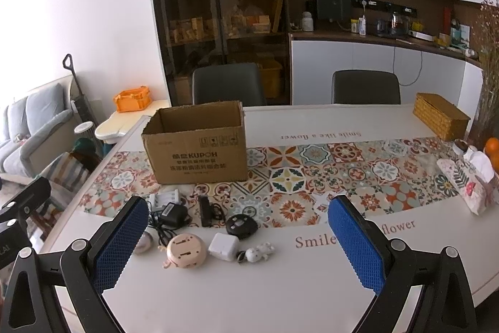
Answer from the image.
Operator: I'm wondering whether the cardboard box seen at column 195, row 142 is less wide than 40 centimetres.
Robot: Yep.
Operator: Camera-to-cardboard box seen at column 195, row 142 range? In cm, please. Use a full sentence.
Robot: The image puts the cardboard box seen at column 195, row 142 at a depth of 47.1 centimetres.
Operator: Report the depth value at the orange crate seen at column 135, row 99. In cm, please. Use a full sentence.
Robot: The depth of the orange crate seen at column 135, row 99 is 166.2 centimetres.
Operator: For the log: distance between the cardboard box seen at column 195, row 142 and the orange crate seen at column 135, row 99? In cm, please. Use a full sentence.
Robot: The straight-line distance between the cardboard box seen at column 195, row 142 and the orange crate seen at column 135, row 99 is 143.7 centimetres.
